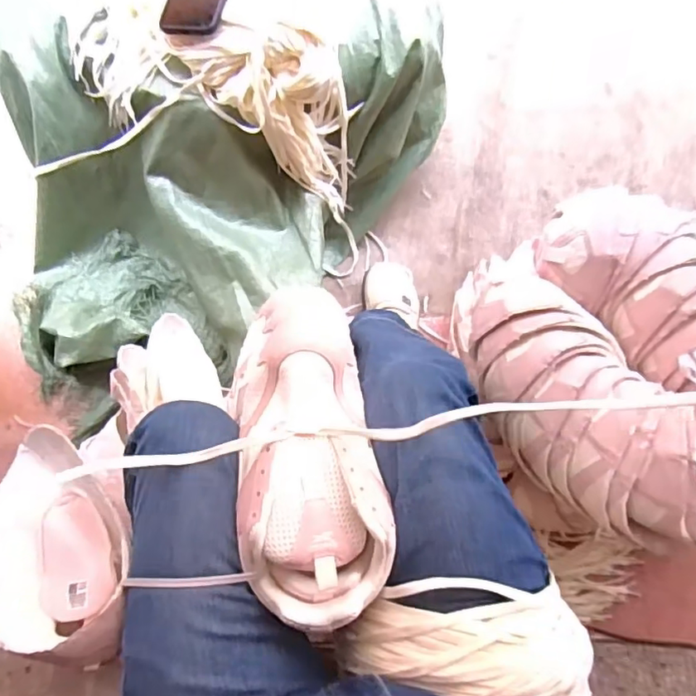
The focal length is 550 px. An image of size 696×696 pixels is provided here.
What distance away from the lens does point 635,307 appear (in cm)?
72.4

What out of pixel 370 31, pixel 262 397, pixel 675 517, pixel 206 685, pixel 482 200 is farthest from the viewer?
pixel 482 200

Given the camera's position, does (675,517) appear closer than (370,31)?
Yes

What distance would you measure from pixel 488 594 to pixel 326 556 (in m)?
0.124

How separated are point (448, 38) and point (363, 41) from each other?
456 mm

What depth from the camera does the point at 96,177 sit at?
2.835 feet

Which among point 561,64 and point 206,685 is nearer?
point 206,685

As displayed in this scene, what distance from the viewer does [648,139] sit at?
1.115 meters

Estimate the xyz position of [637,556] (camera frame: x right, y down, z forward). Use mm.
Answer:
(435, 321, 854)

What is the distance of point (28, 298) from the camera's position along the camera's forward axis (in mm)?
866

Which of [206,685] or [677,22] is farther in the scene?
[677,22]

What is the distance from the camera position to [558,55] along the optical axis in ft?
3.857

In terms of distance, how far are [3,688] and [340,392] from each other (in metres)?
0.764

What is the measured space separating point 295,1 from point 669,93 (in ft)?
2.553

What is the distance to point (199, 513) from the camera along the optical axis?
407mm

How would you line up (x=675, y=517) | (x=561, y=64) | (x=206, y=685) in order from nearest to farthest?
(x=206, y=685), (x=675, y=517), (x=561, y=64)

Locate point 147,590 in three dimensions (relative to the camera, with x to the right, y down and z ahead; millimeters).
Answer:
(-157, 189, 399)

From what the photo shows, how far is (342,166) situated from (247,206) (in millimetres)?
168

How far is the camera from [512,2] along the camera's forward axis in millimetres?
1208

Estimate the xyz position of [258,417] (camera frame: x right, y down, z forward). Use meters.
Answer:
(-0.077, 0.059, 0.450)

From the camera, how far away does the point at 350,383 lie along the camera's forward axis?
18.80 inches

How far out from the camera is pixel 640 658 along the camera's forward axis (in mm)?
826

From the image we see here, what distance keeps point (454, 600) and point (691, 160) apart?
1035 millimetres
